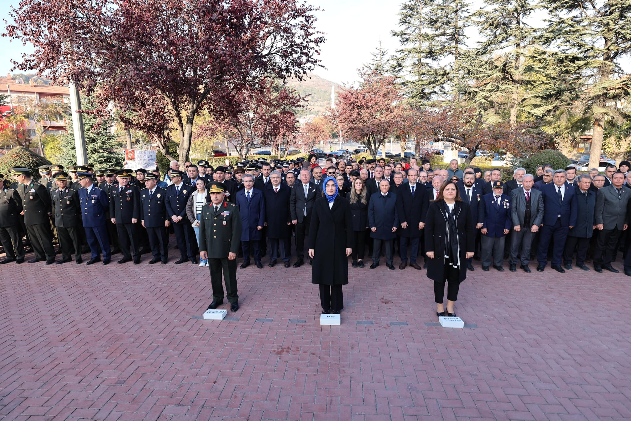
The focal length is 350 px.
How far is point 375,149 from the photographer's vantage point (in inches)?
1002

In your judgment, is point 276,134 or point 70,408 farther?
point 276,134

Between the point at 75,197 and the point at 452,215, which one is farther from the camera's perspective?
the point at 75,197

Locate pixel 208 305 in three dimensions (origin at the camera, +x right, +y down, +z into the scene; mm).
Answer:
(-1727, 1537, 5625)

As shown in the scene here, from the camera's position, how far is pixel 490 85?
78.5 ft

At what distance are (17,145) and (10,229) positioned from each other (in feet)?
125

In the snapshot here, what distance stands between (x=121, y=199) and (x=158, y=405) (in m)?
5.61

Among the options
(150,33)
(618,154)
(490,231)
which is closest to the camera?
(490,231)

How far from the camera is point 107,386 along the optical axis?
3.72 m

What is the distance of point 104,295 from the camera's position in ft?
20.2

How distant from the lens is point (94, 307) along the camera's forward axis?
5.65 meters

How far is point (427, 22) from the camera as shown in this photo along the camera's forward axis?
99.4 feet

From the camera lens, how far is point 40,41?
8617 mm

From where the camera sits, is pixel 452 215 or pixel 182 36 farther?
pixel 182 36

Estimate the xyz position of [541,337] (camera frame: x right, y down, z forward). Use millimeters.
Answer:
(3007, 1693, 4621)

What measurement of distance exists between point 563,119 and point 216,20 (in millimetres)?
23021

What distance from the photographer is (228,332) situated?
480cm

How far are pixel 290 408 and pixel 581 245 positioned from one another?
734 centimetres

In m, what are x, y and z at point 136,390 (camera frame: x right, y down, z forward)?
(-1.89, 1.89, 3.66)

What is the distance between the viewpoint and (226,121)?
16.8 metres

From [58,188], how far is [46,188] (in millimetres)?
712

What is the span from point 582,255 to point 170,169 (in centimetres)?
938

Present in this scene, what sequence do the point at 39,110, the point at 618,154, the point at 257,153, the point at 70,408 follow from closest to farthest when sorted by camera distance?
the point at 70,408
the point at 618,154
the point at 39,110
the point at 257,153
